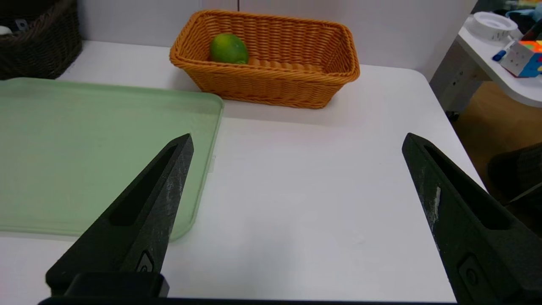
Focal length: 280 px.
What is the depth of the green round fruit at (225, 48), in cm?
48.6
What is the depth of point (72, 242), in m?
0.31
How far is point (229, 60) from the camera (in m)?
0.48
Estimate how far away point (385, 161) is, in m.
0.42
